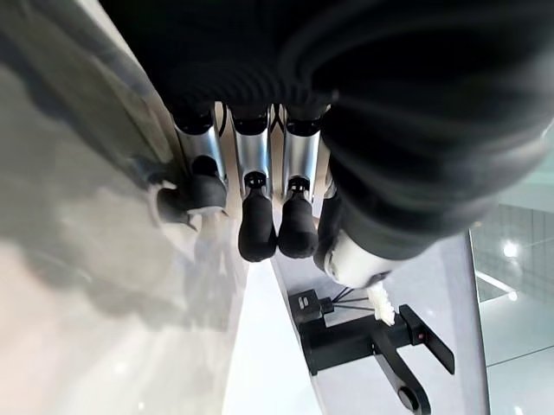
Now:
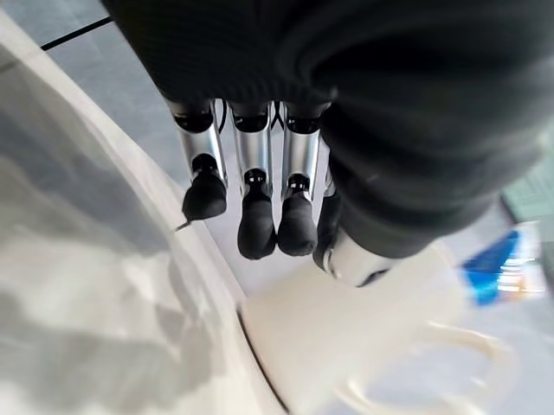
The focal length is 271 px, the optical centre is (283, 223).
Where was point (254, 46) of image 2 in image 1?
on the gripper
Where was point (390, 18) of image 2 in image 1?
on the gripper
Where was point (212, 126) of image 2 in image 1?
on the gripper
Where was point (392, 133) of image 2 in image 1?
on the gripper
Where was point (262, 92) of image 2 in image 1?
on the gripper
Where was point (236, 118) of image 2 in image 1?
on the gripper
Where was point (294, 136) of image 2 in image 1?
on the gripper
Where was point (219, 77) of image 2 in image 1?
on the gripper
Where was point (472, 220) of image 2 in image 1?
on the gripper
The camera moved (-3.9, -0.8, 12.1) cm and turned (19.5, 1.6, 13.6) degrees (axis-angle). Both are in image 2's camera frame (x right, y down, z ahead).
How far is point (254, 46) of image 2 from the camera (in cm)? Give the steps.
Match in image 1: it moves with the camera, so can't triangulate
Estimated depth ≈ 4.9 cm
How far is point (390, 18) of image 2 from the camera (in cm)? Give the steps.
Match in image 1: it moves with the camera, so can't triangulate
Estimated depth ≈ 3.8 cm
